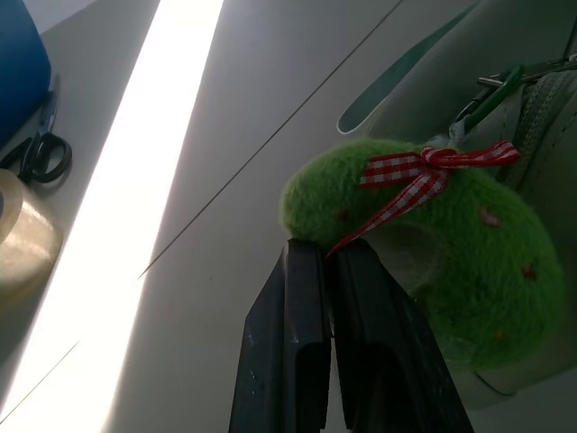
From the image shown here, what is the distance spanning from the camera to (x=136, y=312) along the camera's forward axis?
0.23 m

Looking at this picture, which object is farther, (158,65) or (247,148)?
(158,65)

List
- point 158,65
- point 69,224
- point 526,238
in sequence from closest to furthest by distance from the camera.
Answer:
point 526,238 → point 69,224 → point 158,65

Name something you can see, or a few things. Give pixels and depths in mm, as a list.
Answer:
- green plush keychain (433,234): 82 mm

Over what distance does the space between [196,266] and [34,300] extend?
0.393ft

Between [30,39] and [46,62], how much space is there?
27 mm

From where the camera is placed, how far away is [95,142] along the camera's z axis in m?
0.34

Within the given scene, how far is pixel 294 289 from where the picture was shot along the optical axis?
7.0cm

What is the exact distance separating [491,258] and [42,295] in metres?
0.29

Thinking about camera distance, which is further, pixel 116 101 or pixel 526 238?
pixel 116 101

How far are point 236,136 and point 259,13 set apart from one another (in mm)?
204

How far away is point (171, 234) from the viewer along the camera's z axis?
0.877 feet

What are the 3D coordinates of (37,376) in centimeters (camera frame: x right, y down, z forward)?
(-15.8, 9.9, 22.1)

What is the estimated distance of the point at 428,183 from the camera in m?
0.08

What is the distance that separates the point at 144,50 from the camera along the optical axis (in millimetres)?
417

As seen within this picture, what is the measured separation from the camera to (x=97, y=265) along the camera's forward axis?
0.859ft

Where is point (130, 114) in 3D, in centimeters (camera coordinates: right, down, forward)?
(-16.0, -10.5, 35.6)

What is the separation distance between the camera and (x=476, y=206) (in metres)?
0.08
